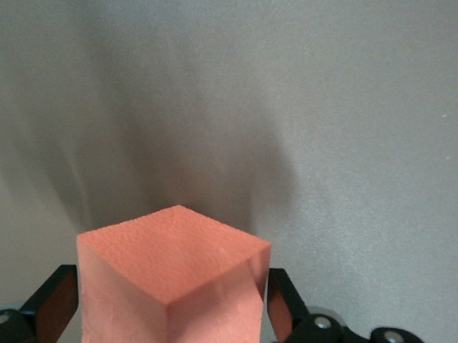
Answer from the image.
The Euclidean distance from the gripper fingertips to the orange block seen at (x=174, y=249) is 4.5cm.
